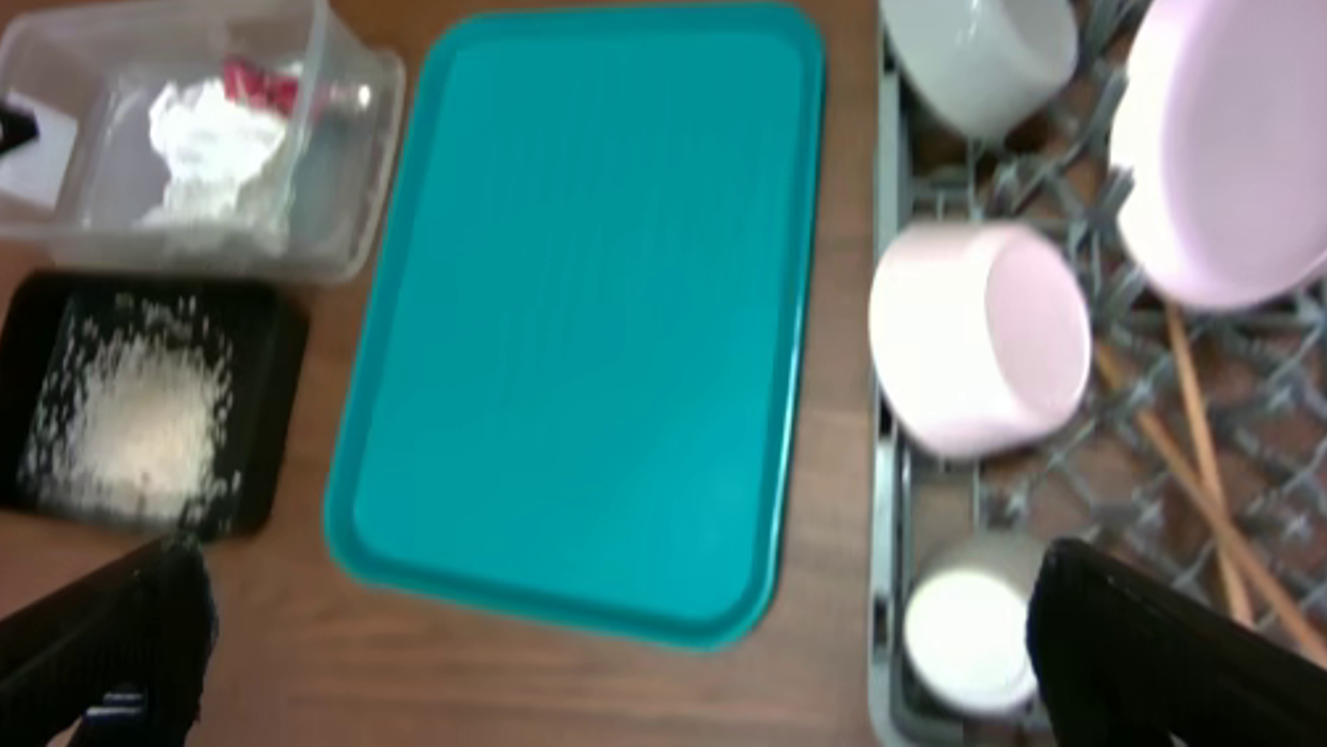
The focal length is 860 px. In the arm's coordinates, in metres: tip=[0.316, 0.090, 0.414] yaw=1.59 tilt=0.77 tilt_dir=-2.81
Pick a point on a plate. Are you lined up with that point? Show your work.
Plate: pixel (1286, 88)
Going straight down, the gripper lands at: (838, 542)
Offset right in the picture ≈ 0.210 m
Offset up in the picture ≈ 0.189 m
Picture right, in the arm's axes = (cos(yaw), sin(yaw)) = (cos(1.59), sin(1.59)) = (-0.019, 1.000)
Picture up, in the arm's axes = (-sin(yaw), cos(yaw)) = (-1.000, -0.019)
Move = offset right × picture right + offset up × picture up = 0.210 × (-0.019, 1.000) + 0.189 × (-1.000, -0.019) = (-0.193, 0.206) m
Goal = tip + move = (0.316, 0.090) + (-0.193, 0.206) = (0.123, 0.296) m
Distance to move = √((-0.193)² + 0.206²) = 0.282 m
Lined up (within 0.02 m)? 0.282 ≥ 0.02, so no
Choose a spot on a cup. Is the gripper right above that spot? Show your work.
Cup: pixel (974, 629)
Going straight down, the gripper lands at: (838, 542)
Offset right in the picture ≈ 0.059 m
Offset up in the picture ≈ -0.033 m
Picture right, in the arm's axes = (cos(yaw), sin(yaw)) = (cos(1.59), sin(1.59)) = (-0.019, 1.000)
Picture up, in the arm's axes = (-sin(yaw), cos(yaw)) = (-1.000, -0.019)
Move = offset right × picture right + offset up × picture up = 0.059 × (-0.019, 1.000) + (-0.033) × (-1.000, -0.019) = (0.032, 0.060) m
Goal = tip + move = (0.316, 0.090) + (0.032, 0.060) = (0.348, 0.150) m
Distance to move = √(0.032² + 0.060²) = 0.068 m
Lined up (within 0.02 m)? 0.068 ≥ 0.02, so no
